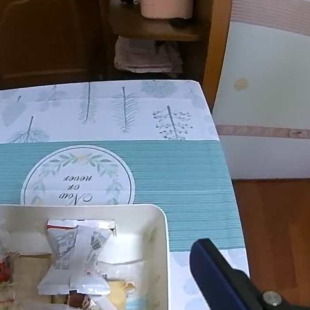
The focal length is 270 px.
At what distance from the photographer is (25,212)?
1.127 ft

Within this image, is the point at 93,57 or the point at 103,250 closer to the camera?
the point at 103,250

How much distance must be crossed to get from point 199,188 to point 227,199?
0.055 metres

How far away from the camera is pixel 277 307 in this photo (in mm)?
72

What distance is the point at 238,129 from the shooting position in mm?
1057

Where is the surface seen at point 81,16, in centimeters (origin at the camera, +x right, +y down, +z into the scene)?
(-34.4, -73.6, 125.2)

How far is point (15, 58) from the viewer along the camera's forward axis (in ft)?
4.548

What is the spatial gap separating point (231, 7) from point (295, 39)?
0.261 meters

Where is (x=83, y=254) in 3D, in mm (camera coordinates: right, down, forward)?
(-84, 122, 307)

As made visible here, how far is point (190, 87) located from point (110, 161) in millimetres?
304

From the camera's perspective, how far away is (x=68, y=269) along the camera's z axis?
299 millimetres

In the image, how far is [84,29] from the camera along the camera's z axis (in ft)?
4.304

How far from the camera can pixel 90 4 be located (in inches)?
47.45

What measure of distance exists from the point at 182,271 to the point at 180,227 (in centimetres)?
7.4

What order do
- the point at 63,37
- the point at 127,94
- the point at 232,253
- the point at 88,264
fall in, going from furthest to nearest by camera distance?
the point at 63,37
the point at 127,94
the point at 232,253
the point at 88,264

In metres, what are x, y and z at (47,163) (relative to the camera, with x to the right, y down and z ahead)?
(-0.206, 0.017, 0.491)

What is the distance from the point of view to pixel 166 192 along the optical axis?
472 millimetres

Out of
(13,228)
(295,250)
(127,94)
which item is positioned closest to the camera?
(13,228)

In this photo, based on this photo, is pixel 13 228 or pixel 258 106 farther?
pixel 258 106

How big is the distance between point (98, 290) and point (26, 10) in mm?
1408

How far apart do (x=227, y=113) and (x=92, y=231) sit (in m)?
0.786

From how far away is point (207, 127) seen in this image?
0.584 m

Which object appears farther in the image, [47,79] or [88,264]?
[47,79]
